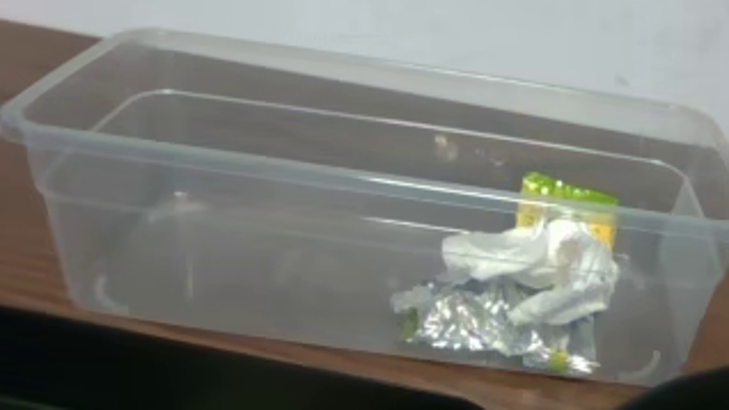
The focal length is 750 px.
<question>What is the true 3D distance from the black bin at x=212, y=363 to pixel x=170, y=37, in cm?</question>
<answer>Best guess: 20.0 cm.</answer>
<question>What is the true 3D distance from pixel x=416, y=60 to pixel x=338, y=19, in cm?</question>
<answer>Best guess: 6.9 cm.</answer>
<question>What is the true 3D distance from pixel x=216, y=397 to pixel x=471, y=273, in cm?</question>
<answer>Best guess: 11.2 cm.</answer>
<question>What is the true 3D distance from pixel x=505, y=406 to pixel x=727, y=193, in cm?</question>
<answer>Best guess: 13.9 cm.</answer>
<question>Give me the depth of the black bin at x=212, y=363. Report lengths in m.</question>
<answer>I'd estimate 0.292 m.</answer>
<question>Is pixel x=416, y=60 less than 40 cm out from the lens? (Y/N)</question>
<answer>N</answer>
